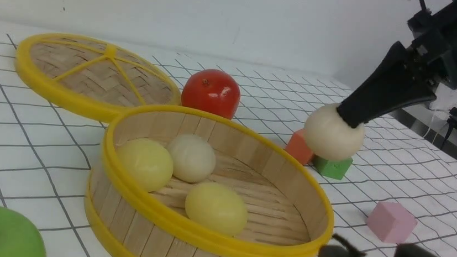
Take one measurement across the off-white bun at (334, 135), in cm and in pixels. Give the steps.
True size ≈ 5.8 cm
Endpoints: (310, 115), (355, 152)
Apparent size = √((355 - 310)² + (152 - 115)²) = 58 px
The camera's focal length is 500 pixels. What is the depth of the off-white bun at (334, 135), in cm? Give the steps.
Depth = focal length × true size / apparent size = 500 × 5.8 / 58 = 50.0 cm
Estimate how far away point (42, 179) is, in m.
0.444
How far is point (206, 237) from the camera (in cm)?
35.6
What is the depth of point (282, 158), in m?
0.523
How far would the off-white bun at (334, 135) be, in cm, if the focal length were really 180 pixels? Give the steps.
Depth = focal length × true size / apparent size = 180 × 5.8 / 58 = 18.0 cm
